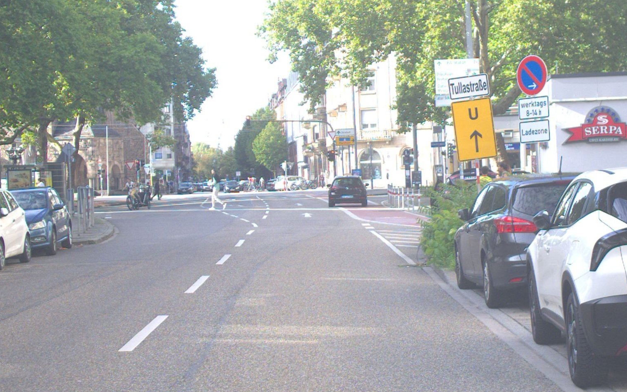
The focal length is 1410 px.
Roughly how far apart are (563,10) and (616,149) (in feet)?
25.6

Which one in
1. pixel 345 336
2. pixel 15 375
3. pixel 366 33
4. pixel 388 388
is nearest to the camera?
pixel 388 388

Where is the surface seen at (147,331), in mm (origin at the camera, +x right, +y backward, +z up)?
(-1652, -14038, -1339)

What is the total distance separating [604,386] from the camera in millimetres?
9471

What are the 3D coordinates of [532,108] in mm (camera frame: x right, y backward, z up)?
(3224, -20754, 1278)

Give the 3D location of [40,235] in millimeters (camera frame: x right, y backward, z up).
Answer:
(-5244, -27185, -758)

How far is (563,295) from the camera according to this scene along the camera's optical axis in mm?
11007

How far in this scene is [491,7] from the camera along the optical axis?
6199 centimetres

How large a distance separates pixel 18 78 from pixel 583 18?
2993cm

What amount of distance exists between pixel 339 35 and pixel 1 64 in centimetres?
1787

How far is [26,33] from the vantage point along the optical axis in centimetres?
6908

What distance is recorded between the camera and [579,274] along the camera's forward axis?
961 centimetres

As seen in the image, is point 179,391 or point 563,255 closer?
point 179,391

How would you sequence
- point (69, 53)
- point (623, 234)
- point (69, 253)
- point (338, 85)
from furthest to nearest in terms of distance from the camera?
1. point (69, 53)
2. point (338, 85)
3. point (69, 253)
4. point (623, 234)

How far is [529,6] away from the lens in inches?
2008

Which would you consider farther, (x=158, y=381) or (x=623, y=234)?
(x=158, y=381)

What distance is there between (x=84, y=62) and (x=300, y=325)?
204ft

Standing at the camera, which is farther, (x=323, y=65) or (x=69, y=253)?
(x=323, y=65)

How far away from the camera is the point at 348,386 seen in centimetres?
1044

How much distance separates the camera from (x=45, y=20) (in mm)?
69249

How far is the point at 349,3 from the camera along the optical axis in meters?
54.3

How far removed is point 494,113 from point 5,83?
51.0m

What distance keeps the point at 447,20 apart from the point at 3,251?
31496 mm
